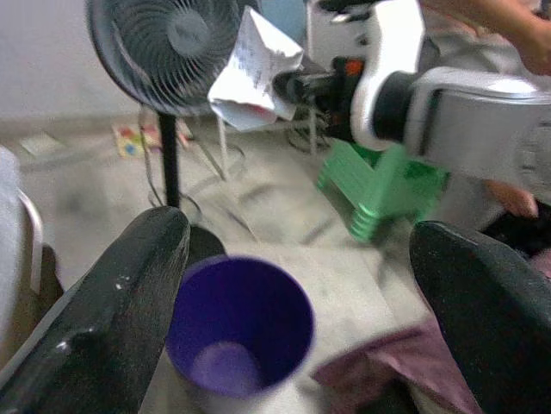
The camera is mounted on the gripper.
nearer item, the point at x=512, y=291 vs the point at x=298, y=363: point at x=512, y=291
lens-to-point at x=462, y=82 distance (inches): 7.8
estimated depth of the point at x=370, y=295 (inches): 42.2
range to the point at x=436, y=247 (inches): 3.5
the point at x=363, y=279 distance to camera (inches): 43.6
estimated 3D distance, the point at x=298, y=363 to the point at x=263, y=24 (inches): 21.6
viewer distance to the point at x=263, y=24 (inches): 11.5
